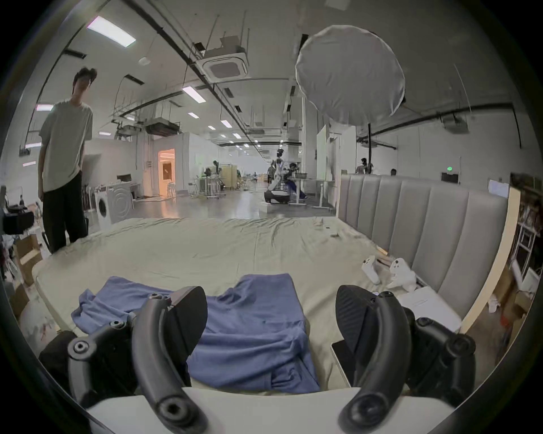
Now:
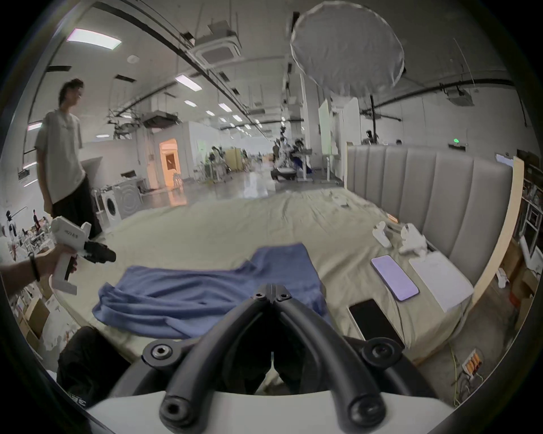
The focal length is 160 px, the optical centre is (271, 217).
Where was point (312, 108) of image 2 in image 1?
[310, 133]
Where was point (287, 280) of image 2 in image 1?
[271, 314]
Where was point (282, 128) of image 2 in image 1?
[280, 150]
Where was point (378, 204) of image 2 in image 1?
[369, 236]
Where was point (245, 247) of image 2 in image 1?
[231, 273]
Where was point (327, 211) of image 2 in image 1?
[316, 240]
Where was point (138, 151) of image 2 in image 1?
[137, 155]
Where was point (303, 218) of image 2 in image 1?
[291, 246]
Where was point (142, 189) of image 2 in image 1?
[136, 194]
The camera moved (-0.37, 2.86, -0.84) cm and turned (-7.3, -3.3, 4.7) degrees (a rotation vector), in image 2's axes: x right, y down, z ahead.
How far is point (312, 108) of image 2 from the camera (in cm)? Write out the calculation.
Same point in image 1: (310, 133)
Lens distortion: too large to triangulate
Depth by eye ≈ 496.7 cm
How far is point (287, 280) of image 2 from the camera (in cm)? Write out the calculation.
Same point in image 1: (271, 314)
Lens distortion: too large to triangulate
Depth by eye ≈ 38.1 cm
